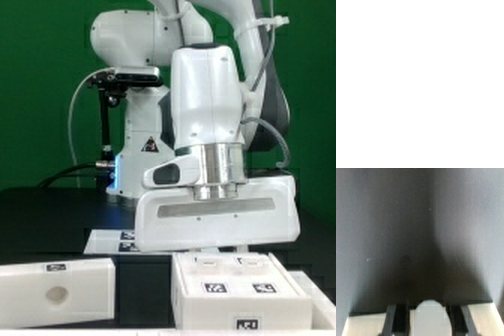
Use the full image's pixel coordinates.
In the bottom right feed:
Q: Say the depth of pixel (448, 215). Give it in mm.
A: Roughly 76 millimeters
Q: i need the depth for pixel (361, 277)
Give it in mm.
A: Roughly 85 millimeters
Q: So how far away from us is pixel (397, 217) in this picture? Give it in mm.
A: Roughly 73 millimeters
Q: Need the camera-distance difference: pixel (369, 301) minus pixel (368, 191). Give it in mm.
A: Roughly 25 millimeters
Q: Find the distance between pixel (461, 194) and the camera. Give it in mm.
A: Roughly 72 millimeters
